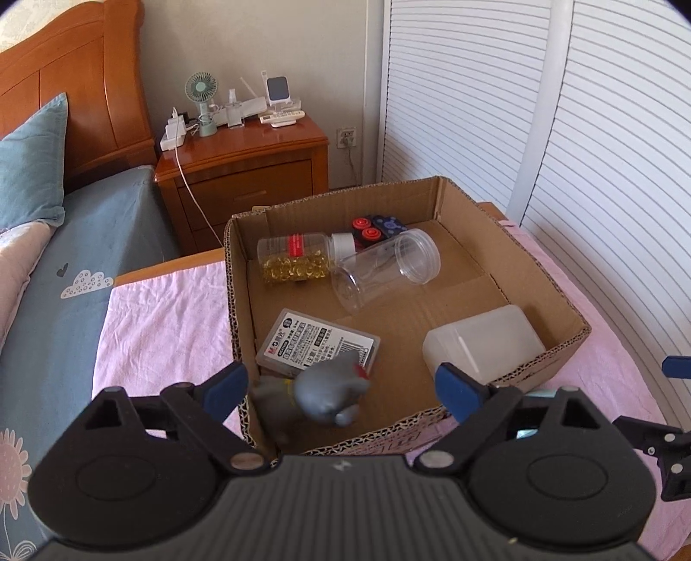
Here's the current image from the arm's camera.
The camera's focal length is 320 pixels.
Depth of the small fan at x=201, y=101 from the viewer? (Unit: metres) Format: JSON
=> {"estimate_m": 0.781}
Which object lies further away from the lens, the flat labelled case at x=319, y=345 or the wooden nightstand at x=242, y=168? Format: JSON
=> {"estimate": "wooden nightstand"}
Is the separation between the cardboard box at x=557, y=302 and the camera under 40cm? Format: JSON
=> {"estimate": true}
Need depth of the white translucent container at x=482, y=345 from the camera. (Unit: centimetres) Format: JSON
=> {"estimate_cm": 21.6}
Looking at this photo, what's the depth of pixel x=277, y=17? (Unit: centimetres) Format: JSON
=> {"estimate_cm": 78.7}
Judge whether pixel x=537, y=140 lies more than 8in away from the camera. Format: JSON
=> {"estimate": true}
